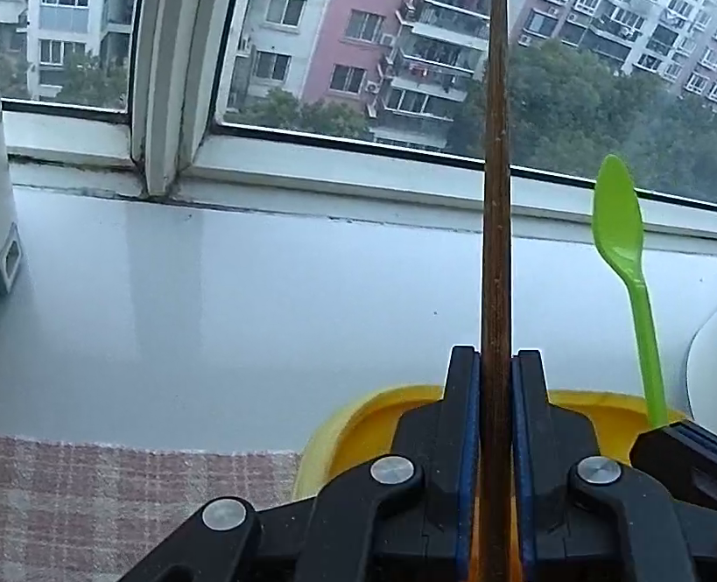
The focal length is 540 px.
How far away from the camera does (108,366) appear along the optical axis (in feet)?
0.940

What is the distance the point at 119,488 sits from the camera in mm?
239

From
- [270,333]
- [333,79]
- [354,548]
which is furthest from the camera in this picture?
[333,79]

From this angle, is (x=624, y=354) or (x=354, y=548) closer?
(x=354, y=548)

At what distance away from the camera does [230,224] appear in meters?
0.392

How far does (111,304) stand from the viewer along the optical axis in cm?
31.6

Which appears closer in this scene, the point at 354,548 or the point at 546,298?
the point at 354,548

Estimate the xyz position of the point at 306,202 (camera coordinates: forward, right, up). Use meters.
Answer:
(0.427, -0.042, 0.069)

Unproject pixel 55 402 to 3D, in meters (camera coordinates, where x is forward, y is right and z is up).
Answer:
(0.260, -0.170, -0.064)

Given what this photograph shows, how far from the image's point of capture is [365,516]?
74mm

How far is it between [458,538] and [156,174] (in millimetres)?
367

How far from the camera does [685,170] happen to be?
1.761 feet

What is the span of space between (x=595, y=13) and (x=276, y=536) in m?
0.461

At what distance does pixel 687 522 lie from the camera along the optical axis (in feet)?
0.214

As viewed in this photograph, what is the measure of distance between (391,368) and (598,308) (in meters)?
0.207

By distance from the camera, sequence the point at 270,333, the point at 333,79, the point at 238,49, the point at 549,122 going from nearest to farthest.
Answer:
the point at 270,333
the point at 238,49
the point at 333,79
the point at 549,122

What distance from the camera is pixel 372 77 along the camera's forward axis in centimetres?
41.3

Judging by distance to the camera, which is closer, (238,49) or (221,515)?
(221,515)

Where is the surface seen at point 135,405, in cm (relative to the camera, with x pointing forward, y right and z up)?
(27.5, -12.5, -6.4)

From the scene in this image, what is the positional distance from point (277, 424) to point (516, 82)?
343mm

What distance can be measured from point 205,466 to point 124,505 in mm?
49

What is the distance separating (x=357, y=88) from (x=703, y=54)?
1.142ft

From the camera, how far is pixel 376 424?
0.149 metres
